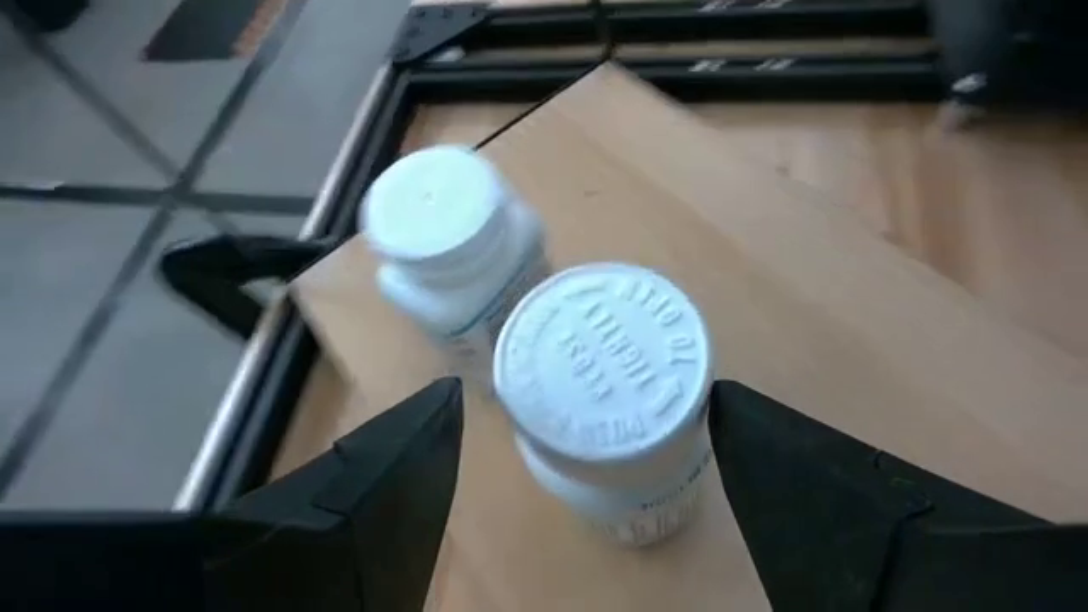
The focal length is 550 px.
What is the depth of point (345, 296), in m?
0.242
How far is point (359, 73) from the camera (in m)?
1.773
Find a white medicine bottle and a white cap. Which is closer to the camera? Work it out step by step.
White medicine bottle: pixel (451, 228), depth ≈ 14.3 cm
White cap: pixel (602, 351), depth ≈ 10.3 cm
Compare the depths: 10.3 < 14.3
Answer: white cap
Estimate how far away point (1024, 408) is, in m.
0.173
